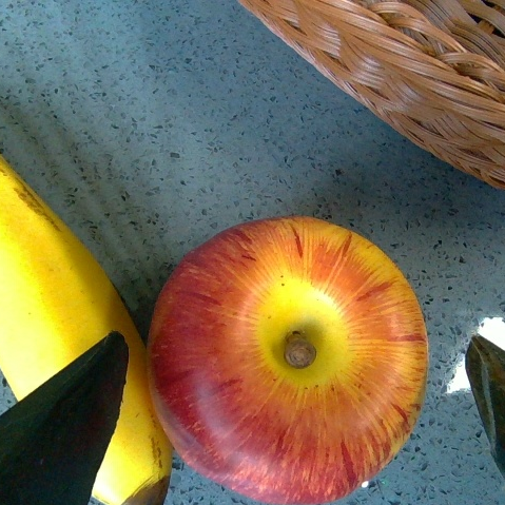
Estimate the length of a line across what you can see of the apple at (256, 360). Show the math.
True size ~ 6.6 cm
Edge pixels: (149, 360), (427, 360)
Size in pixels = 427 - 149 = 278 px
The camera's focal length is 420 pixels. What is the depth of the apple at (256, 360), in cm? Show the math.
Distance from the camera = focal length * true size / size in pixels = 420 * 6.6 / 278 = 10.0 cm
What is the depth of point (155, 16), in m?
0.21
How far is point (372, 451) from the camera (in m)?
0.09
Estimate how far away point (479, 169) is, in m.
0.18
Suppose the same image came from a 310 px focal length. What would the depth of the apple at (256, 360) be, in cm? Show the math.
Distance from the camera = focal length * true size / size in pixels = 310 * 6.6 / 278 = 7.4 cm
